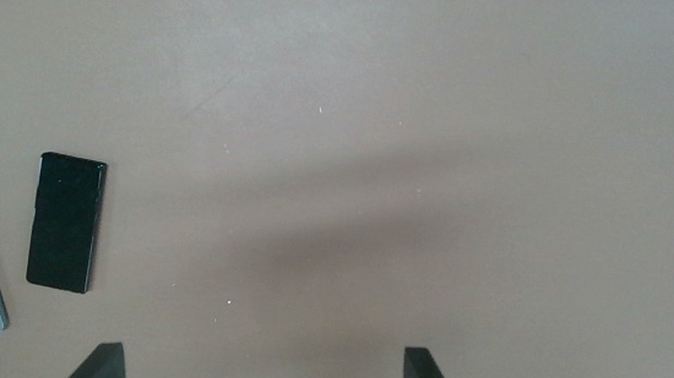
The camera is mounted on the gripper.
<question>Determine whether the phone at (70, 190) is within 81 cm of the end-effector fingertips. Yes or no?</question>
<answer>Yes.</answer>
